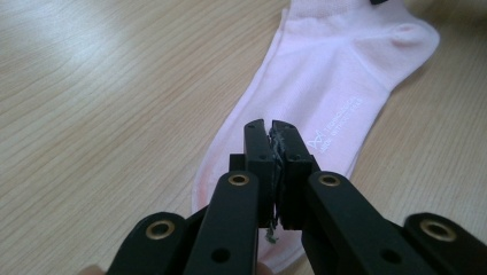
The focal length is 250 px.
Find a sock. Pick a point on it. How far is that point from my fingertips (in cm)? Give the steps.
Where the fingertips would meet: pixel (264, 154), depth ≈ 11.4 cm
Sock: pixel (350, 45), depth ≈ 17.1 cm
Forward = object depth - fingertip depth = 17.1 - 11.4 = 5.7 cm
Right of the fingertips ≈ 6.4 cm
Down from the fingertips ≈ -7.1 cm
Straight-line distance = sqrt(forward^2 + right^2 + down^2) = sqrt(5.7^2 + 6.4^2 + (-7.1)^2) = 11.1 cm
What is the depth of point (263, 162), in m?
0.080
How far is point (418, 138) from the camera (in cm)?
14.5
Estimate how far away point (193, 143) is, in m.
0.136
